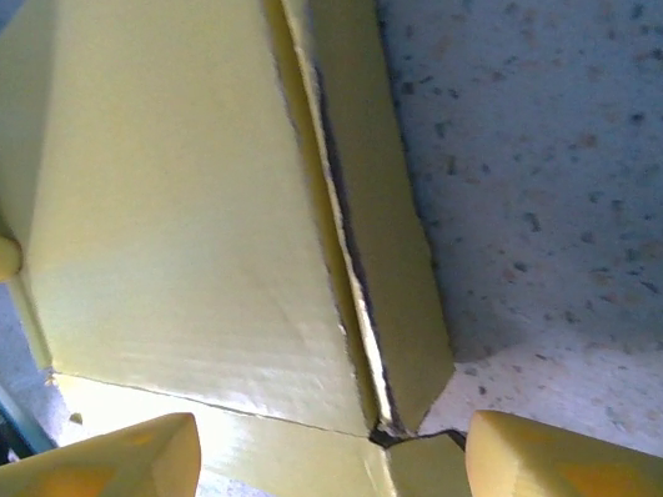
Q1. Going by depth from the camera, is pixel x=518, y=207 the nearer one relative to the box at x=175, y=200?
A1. Yep.

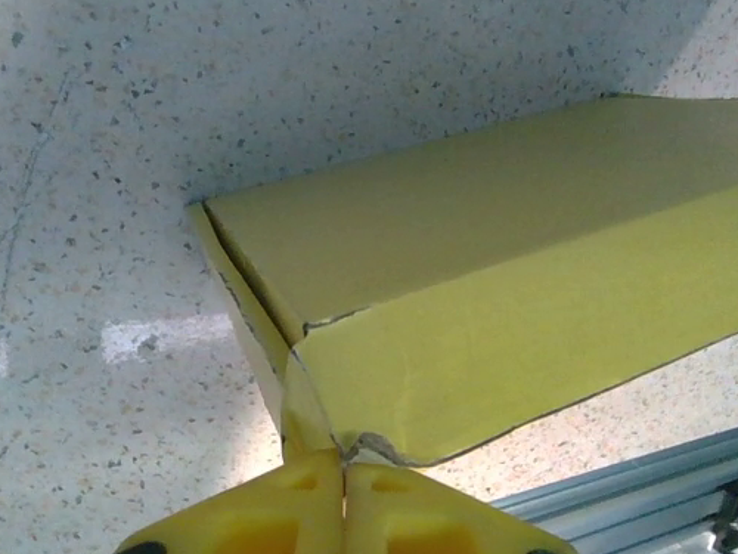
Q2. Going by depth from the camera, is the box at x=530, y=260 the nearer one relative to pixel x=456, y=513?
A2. Nope.

